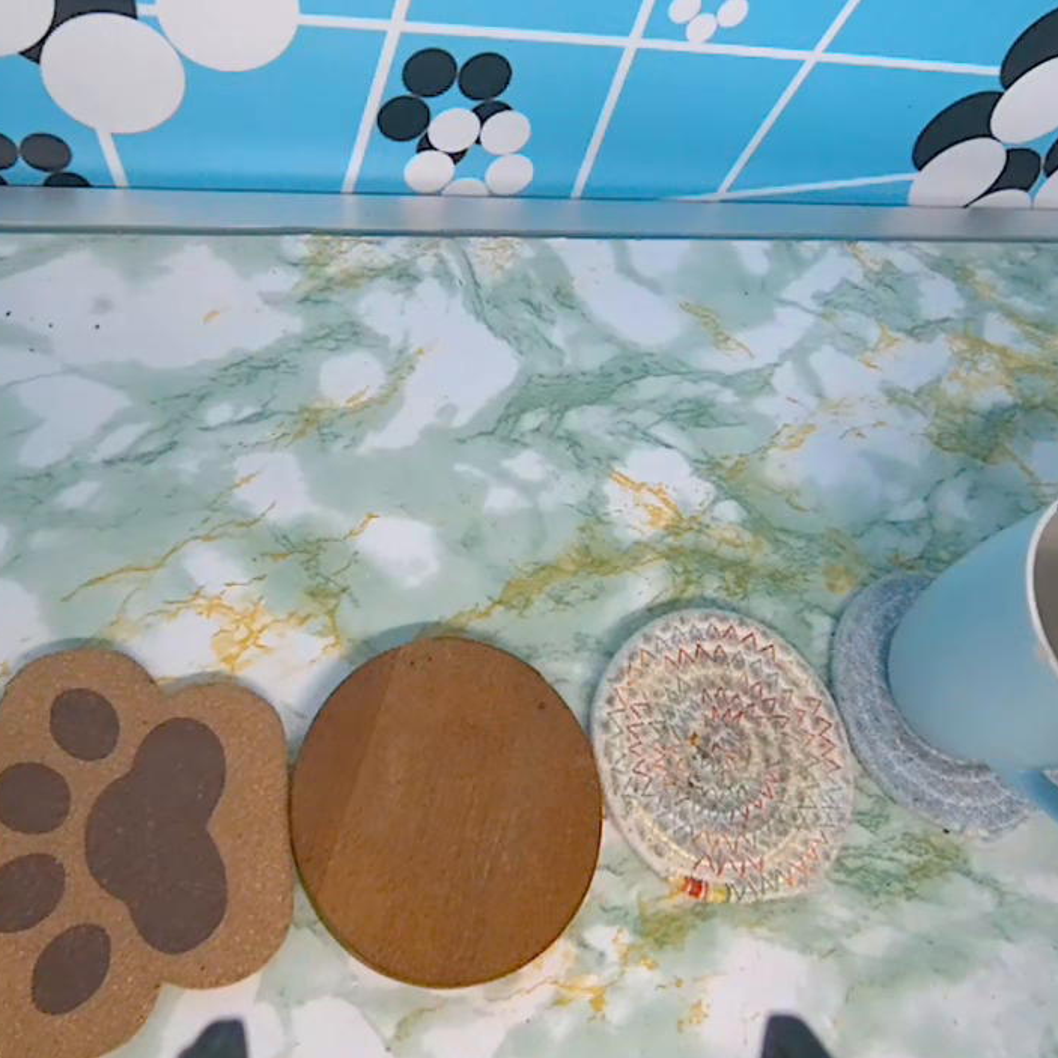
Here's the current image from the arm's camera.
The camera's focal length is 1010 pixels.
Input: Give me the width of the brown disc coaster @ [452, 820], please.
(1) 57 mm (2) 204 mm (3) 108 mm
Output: (3) 108 mm
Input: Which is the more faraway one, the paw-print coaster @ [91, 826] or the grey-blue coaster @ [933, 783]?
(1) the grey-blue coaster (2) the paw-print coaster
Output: (1) the grey-blue coaster
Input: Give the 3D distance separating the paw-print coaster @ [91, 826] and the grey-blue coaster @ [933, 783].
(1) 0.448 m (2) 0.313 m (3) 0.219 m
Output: (2) 0.313 m
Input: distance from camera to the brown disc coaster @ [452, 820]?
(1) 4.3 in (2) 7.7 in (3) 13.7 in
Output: (3) 13.7 in
